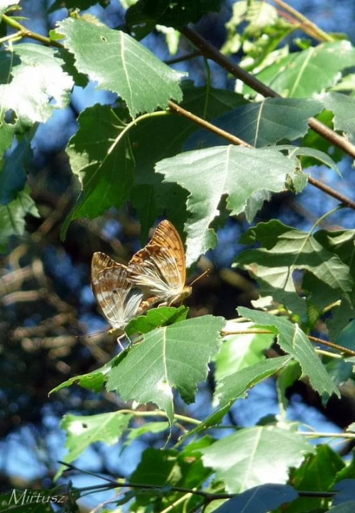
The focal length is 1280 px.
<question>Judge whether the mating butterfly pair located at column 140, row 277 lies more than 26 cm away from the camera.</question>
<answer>yes</answer>
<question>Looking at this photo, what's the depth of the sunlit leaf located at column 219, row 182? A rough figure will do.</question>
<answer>The camera is 55 cm from the sunlit leaf located at column 219, row 182.</answer>
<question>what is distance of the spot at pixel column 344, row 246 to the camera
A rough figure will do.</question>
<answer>Close to 63 cm.</answer>
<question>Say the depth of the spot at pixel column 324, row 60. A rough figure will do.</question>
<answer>It's roughly 78 cm from the lens.</answer>
